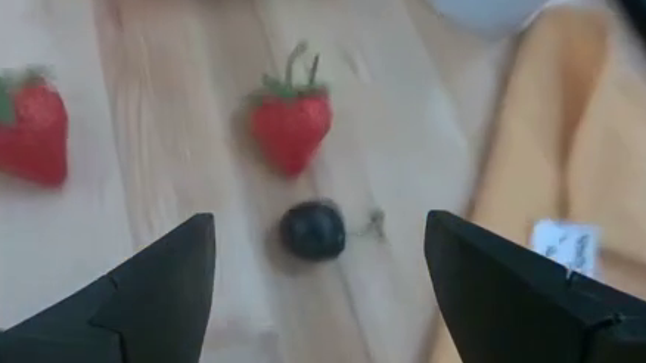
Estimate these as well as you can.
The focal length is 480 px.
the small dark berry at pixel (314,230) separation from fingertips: 6.7 cm
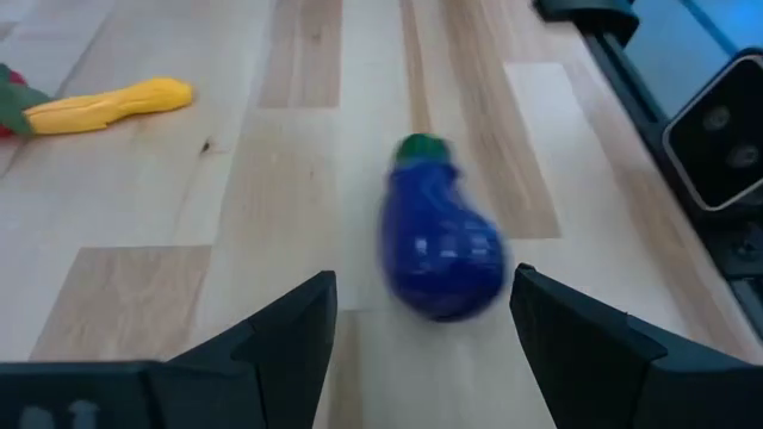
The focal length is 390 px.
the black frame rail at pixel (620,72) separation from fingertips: 18.4 cm
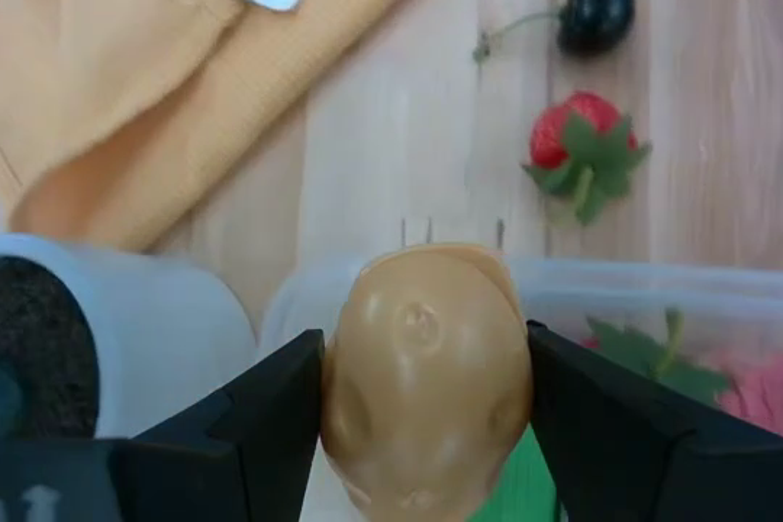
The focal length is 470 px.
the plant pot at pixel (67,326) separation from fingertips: 9.9 cm
